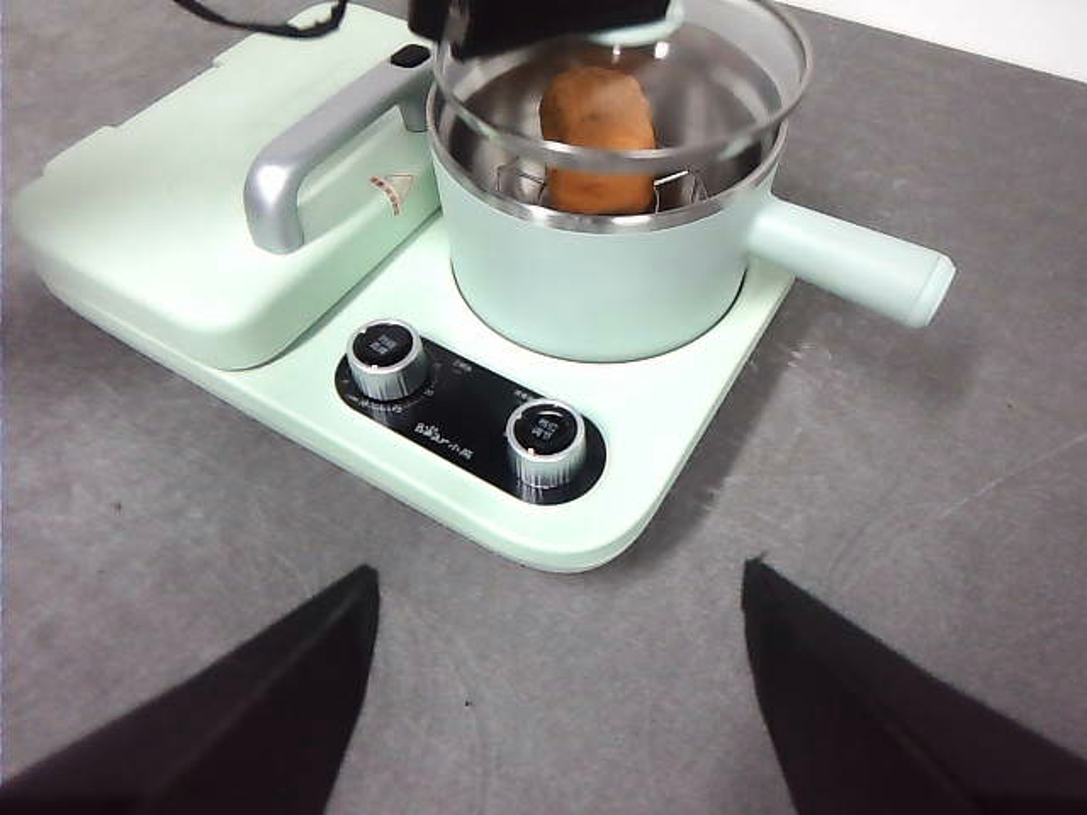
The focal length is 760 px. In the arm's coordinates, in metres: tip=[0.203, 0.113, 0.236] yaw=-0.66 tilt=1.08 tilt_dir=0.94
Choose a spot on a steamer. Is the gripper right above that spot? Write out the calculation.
Steamer: at (595, 255)
Going straight down, the gripper lands: below the image
Error right in the image ≈ 0.009 m
Error up in the image ≈ 0.188 m
Image right, in the arm's axes = (cos(yaw), sin(yaw)) = (cos(-0.66), sin(-0.66)) = (0.790, -0.613)
Image up, in the arm's axes = (-sin(yaw), cos(yaw)) = (0.613, 0.790)
Move = error right × image right + error up × image up = 0.009 × (0.790, -0.613) + 0.188 × (0.613, 0.790) = (0.122, 0.143) m
Goal = tip + move = (0.203, 0.113) + (0.122, 0.143) = (0.325, 0.256) m
Distance to move = √(0.122² + 0.143²) = 0.188 m
Lined up (within 0.02 m)? 0.188 ≥ 0.02, so no
